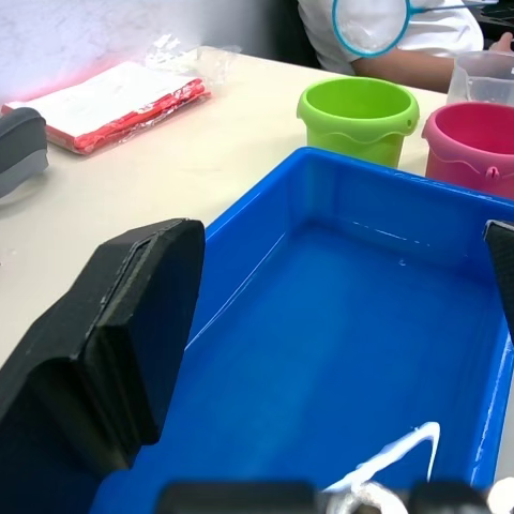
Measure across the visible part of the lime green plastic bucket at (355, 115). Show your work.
True span ≈ 10.4 cm
Endpoints: (300, 101), (412, 130)
Span in pixels = √((412 - 300)² + (130 - 101)²) = 116 px
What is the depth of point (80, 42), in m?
0.615
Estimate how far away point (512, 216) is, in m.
0.303
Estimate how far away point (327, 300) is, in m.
0.316
